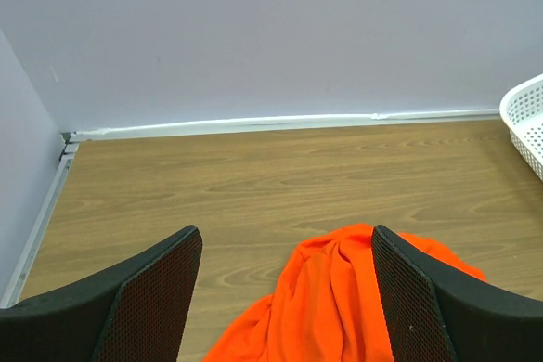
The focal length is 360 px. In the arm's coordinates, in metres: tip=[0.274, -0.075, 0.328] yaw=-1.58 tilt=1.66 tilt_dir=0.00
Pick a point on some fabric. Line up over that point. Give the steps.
Fabric: at (310, 346)
Spot straight below the gripper: below the picture
Offset right in the picture ≈ 0.031 m
Offset up in the picture ≈ 0.054 m
Picture right, in the arm's axes = (cos(yaw), sin(yaw)) = (cos(-1.58), sin(-1.58)) = (-0.009, -1.000)
Picture up, in the arm's axes = (-sin(yaw), cos(yaw)) = (1.000, -0.009)
Move = offset right · picture right + offset up · picture up = 0.031 · (-0.009, -1.000) + 0.054 · (1.000, -0.009) = (0.054, -0.031) m
Target = tip + move = (0.274, -0.075) + (0.054, -0.031) = (0.328, -0.106) m
Length of the move = √(0.054² + (-0.031)²) = 0.062 m
Lined up to begin with (within 0.02 m)? 0.062 ≥ 0.02, so no
